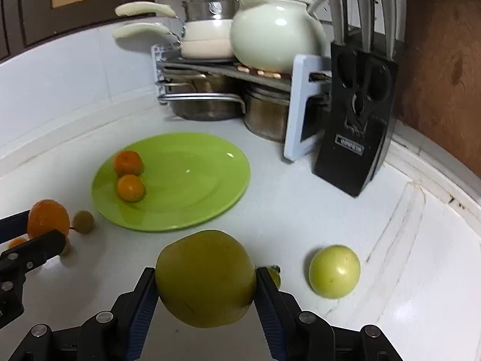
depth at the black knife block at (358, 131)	0.241 m
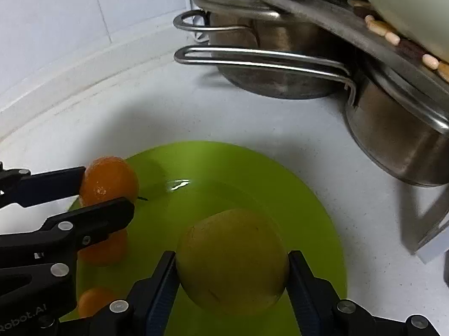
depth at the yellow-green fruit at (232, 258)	0.092 m
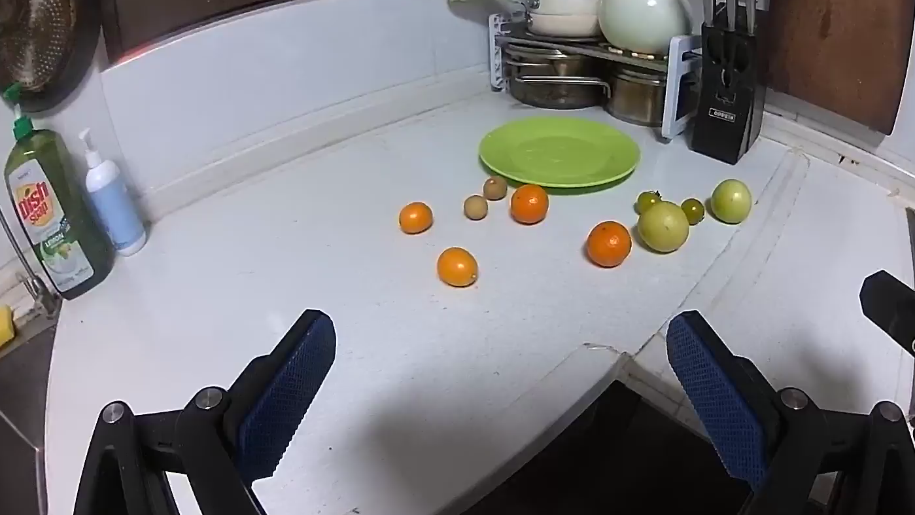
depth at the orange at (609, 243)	0.350 m
